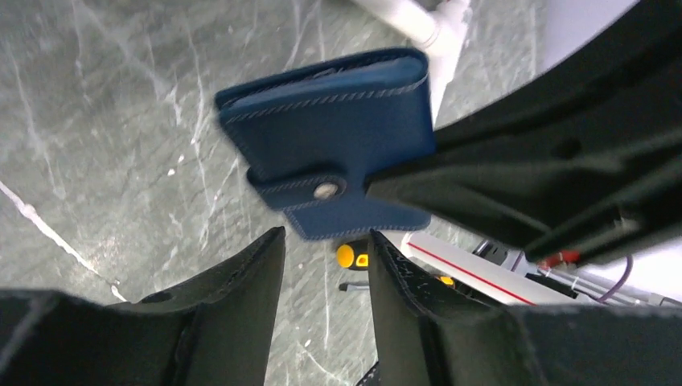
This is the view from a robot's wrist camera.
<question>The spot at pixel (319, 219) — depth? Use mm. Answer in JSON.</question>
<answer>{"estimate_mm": 181}</answer>
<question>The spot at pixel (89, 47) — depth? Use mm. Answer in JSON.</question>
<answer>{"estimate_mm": 176}</answer>
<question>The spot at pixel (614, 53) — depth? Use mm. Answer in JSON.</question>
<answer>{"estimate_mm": 113}</answer>
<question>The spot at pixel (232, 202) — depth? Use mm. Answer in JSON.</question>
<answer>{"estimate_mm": 255}</answer>
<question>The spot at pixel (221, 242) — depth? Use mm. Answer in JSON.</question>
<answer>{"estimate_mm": 258}</answer>
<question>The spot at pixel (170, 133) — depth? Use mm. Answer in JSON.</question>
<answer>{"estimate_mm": 214}</answer>
